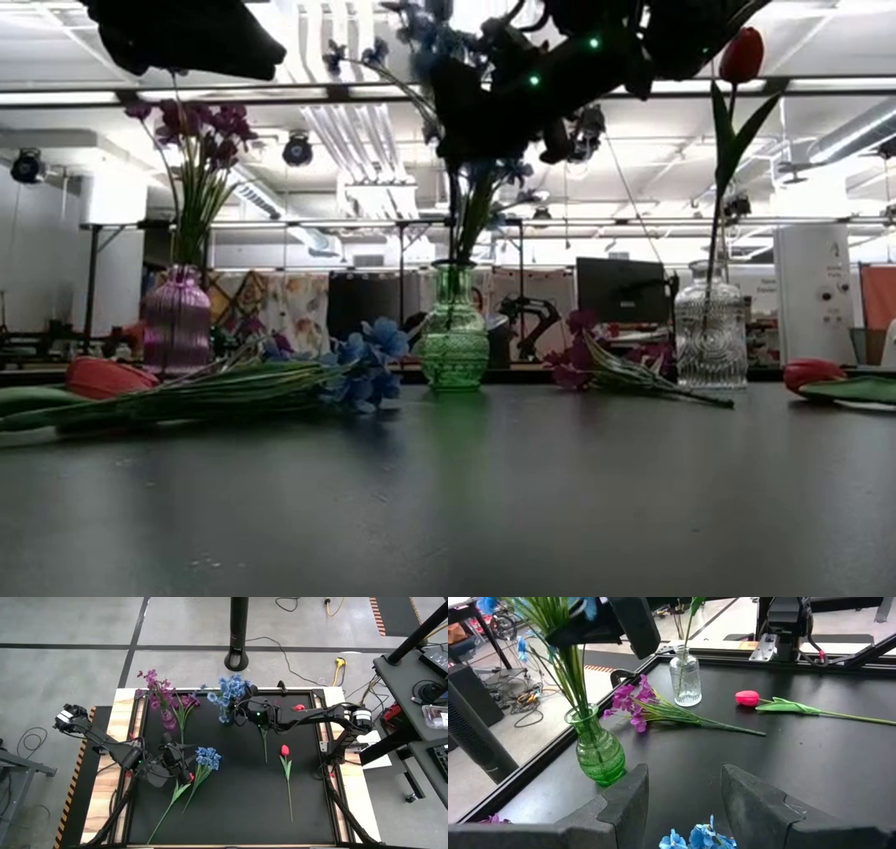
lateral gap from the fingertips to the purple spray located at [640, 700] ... left: 6 cm
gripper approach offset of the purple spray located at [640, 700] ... 43 cm
